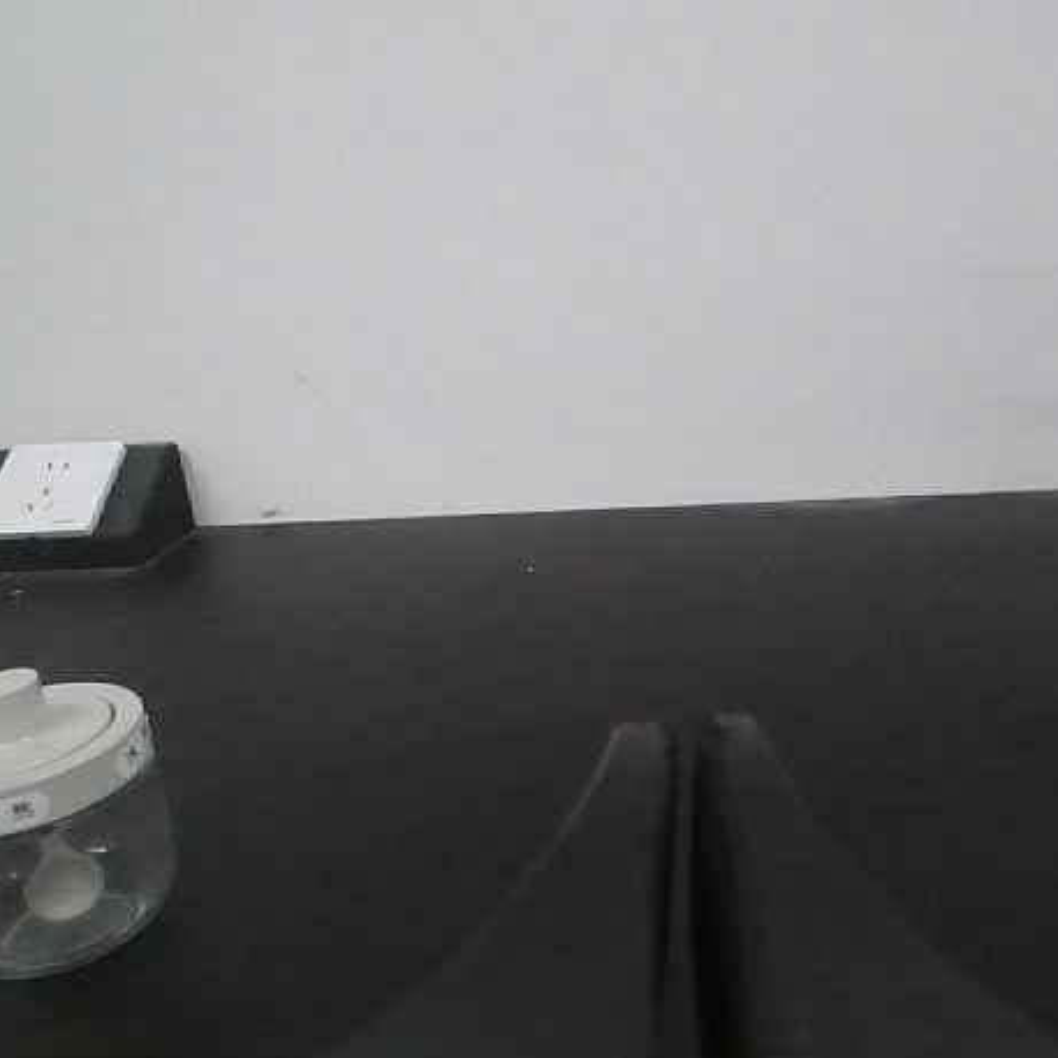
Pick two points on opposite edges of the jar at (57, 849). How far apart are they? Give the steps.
True span ~ 10.6 cm
Endpoints: (57, 684), (57, 971)
Span in pixels = 971 - 684 = 287 px
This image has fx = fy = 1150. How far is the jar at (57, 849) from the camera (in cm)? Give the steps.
Distance = focal length * true span / span in pixels = 1150 * 10.6 / 287 = 42.5 cm
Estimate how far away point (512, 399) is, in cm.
90.0
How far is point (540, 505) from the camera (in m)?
0.945
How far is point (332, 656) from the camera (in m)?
0.666
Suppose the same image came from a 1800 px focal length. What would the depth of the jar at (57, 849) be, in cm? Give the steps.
Distance = focal length * true span / span in pixels = 1800 * 10.6 / 287 = 66.5 cm
